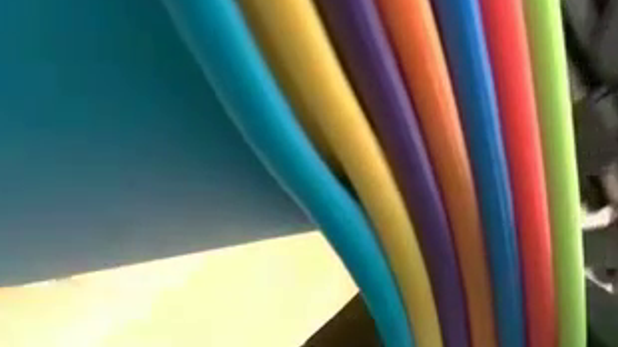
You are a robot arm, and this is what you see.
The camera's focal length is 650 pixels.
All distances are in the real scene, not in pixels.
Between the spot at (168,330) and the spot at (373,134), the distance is 14.4 centimeters.
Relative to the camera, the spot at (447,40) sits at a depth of 6.0 centimeters.
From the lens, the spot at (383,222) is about 6.6 centimeters away.
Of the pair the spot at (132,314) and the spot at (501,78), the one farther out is the spot at (132,314).
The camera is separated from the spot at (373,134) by 6.4 centimeters.
